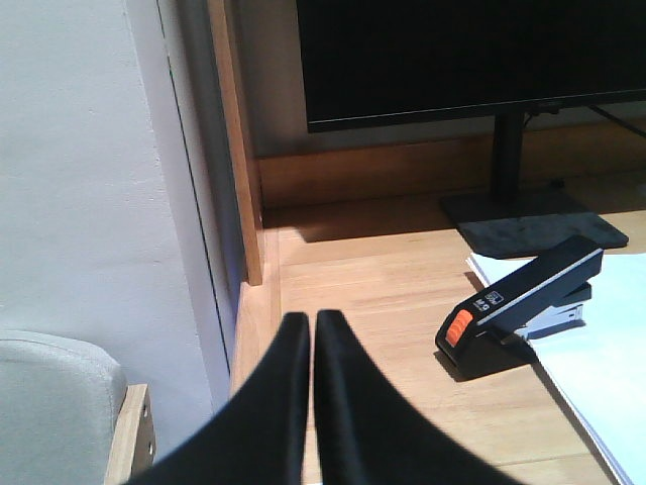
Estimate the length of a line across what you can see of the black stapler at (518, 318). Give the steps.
Real span ≈ 14.2 cm
Endpoints: (450, 360), (600, 269)
Span in the image = sqrt((600 - 450)^2 + (360 - 269)^2) = 175 px
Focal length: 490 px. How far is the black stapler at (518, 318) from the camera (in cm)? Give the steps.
Depth = focal length * real span / span in the image = 490 * 14.2 / 175 = 39.8 cm
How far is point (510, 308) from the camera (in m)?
0.390
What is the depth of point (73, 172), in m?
0.475
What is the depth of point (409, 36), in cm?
50.4
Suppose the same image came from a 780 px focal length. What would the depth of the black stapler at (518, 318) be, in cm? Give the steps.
Depth = focal length * real span / span in the image = 780 * 14.2 / 175 = 63.3 cm
